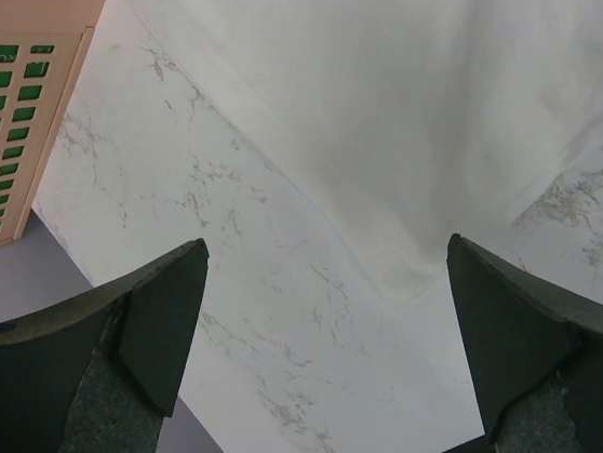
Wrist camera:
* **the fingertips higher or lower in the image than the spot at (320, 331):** Higher
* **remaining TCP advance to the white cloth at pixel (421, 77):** 7.4 centimeters
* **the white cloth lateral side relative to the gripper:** Right
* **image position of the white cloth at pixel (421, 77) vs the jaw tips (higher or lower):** Higher
